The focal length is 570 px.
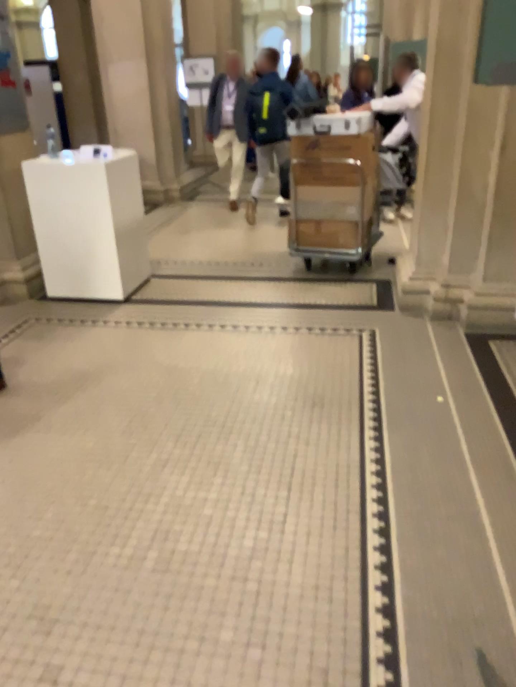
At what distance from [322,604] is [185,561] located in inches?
18.5

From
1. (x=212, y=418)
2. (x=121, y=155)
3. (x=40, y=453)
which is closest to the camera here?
(x=40, y=453)

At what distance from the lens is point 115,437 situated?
2.55m

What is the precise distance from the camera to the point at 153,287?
4.46m

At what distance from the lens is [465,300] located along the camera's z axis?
352 cm

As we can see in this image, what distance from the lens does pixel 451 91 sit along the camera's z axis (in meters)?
3.30

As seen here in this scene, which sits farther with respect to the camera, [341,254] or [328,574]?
[341,254]

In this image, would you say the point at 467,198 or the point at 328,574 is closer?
the point at 328,574

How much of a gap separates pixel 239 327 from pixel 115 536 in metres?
1.92

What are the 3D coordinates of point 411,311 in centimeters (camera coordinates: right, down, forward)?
(103, -20, 385)

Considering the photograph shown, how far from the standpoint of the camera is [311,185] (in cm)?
433

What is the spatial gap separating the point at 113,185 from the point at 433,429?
2.68 metres

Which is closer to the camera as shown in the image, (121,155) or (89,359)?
(89,359)

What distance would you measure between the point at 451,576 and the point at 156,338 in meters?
2.32

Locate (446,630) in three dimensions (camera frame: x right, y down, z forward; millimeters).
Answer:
(529, 819, 1607)

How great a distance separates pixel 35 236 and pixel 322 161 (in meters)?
2.18

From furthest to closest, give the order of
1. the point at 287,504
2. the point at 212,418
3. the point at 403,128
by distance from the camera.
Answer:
the point at 403,128 → the point at 212,418 → the point at 287,504

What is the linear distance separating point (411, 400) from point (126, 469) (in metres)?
1.38

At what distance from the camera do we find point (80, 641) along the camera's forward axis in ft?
5.29

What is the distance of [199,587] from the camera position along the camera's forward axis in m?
1.77

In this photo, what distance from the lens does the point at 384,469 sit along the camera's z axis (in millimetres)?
2287

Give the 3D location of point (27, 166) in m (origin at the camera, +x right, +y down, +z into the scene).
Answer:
(-1.58, -1.19, 3.86)

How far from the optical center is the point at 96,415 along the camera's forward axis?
107 inches
